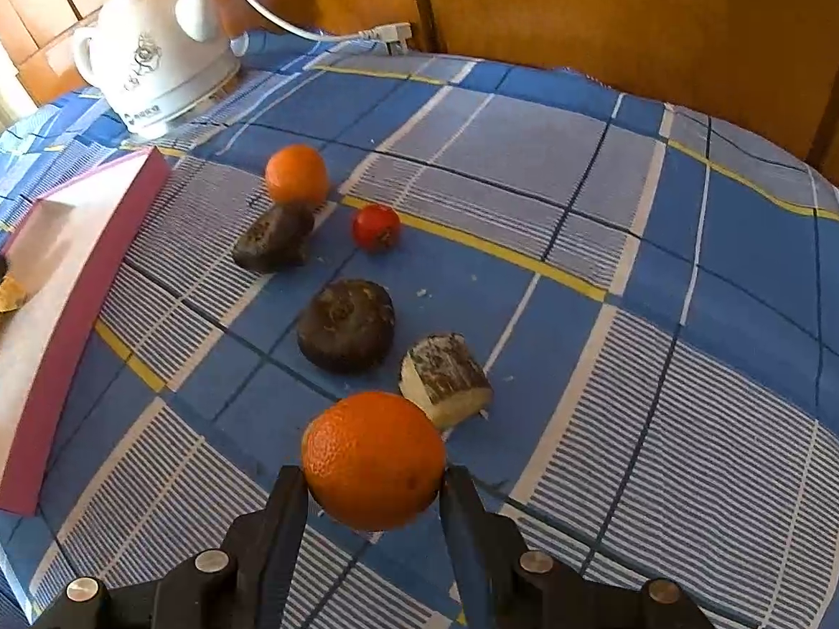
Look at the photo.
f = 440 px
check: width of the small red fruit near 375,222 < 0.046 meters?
yes
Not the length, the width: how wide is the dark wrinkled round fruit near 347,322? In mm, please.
43
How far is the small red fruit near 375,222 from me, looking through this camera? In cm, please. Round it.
22
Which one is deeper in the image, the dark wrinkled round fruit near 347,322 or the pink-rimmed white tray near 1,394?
pink-rimmed white tray
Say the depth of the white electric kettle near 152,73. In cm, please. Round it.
32
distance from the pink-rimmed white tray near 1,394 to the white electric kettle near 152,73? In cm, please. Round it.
32
